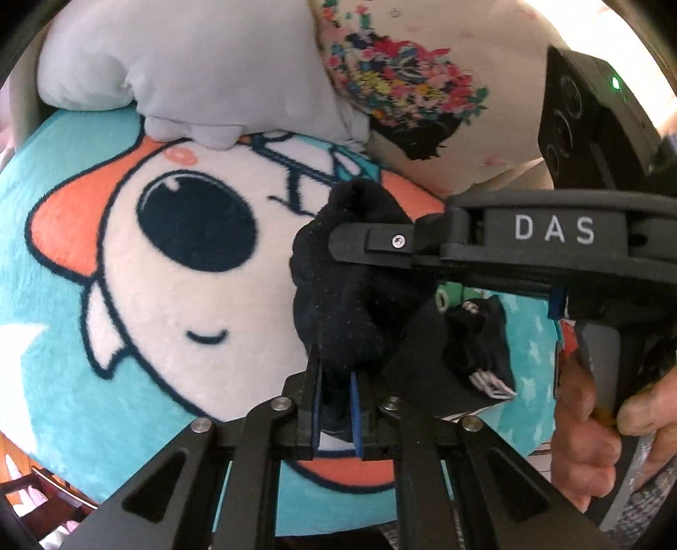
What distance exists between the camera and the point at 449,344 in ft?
0.776

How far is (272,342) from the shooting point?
0.563 feet

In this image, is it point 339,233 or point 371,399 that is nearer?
point 371,399

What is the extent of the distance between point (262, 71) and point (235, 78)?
2.5 centimetres

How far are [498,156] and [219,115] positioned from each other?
30.6 centimetres

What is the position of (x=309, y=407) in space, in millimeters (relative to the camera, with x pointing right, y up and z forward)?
(-9, -41, 79)

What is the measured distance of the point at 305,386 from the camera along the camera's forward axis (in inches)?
3.57

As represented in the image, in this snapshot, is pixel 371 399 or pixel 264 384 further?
pixel 264 384

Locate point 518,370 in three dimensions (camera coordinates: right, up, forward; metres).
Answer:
(0.288, -0.137, 0.325)

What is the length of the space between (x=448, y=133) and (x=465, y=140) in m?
0.021

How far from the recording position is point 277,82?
0.181 meters

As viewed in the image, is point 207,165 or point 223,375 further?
point 207,165

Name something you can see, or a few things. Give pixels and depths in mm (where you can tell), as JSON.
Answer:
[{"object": "grey patterned sleeve", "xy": [650, 508]}, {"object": "dark wooden chair", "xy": [50, 499]}, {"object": "pale grey plush pillow", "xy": [191, 64]}, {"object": "floral cushion", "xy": [403, 75], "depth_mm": 177}, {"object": "fluffy turquoise blanket", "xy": [50, 381]}]

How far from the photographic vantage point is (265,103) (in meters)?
0.197

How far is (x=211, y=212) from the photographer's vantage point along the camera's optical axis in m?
0.185

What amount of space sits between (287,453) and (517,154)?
13.71 inches

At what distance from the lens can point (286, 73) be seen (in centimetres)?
17.7

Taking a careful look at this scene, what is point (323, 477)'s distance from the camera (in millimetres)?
147
